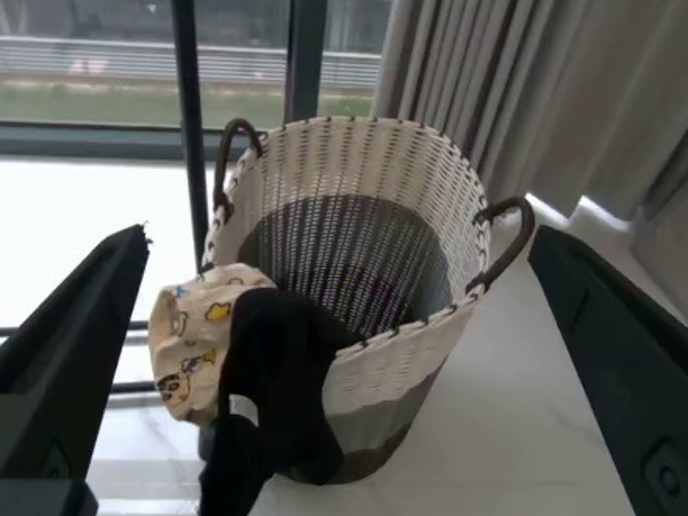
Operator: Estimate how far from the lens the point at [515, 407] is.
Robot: I'd estimate 0.993 m.
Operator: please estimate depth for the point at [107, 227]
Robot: It's about 1.158 m away.
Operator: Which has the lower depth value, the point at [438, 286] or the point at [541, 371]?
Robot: The point at [438, 286], by the look of it.
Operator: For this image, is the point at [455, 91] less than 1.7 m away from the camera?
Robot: yes
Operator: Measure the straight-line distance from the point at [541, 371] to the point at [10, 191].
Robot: Estimated: 1.312 m.
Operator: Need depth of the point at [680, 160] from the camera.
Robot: Its depth is about 1.315 m.
